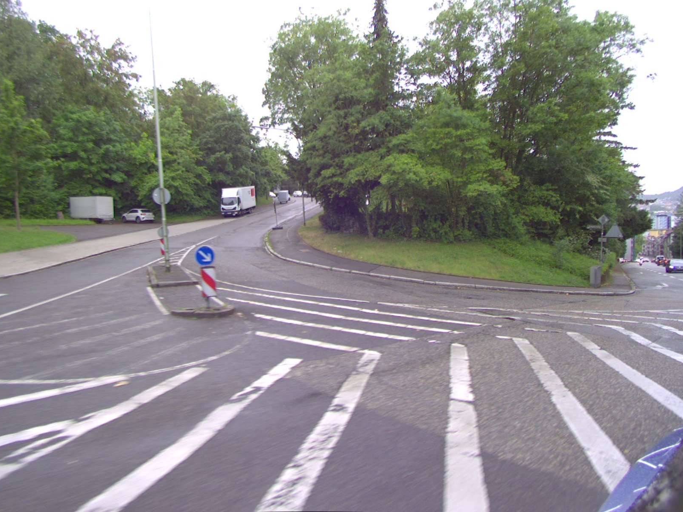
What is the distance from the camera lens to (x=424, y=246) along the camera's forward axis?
72.7ft

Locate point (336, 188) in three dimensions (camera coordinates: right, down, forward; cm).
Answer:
(-32, -351, 2279)

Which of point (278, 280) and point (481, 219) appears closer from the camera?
point (278, 280)

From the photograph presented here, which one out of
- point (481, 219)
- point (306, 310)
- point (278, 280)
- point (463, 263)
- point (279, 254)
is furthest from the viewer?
point (481, 219)

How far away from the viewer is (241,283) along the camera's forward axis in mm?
13523

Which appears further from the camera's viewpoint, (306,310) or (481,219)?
(481,219)

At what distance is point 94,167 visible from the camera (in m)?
43.4

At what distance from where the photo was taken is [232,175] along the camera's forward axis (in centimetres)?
5419

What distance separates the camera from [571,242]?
26910mm

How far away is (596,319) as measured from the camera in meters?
9.54

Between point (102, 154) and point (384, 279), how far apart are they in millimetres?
48946

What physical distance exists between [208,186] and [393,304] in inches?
1814

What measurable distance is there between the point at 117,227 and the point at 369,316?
35.7 m

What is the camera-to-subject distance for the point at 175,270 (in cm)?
1485

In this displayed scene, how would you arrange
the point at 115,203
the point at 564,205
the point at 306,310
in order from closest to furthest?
the point at 306,310 → the point at 564,205 → the point at 115,203

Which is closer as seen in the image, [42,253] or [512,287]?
[512,287]

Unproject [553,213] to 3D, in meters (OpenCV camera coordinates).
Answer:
(11.77, -2.27, 24.50)

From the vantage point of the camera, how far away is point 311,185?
24857 millimetres

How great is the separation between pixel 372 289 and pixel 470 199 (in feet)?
40.0

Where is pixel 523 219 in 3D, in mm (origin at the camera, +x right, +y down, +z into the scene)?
(9820, -1909, 23685)

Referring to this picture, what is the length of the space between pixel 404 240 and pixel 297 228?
1086cm

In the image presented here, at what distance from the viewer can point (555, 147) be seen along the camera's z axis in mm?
29642

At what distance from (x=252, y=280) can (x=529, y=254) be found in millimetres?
15737
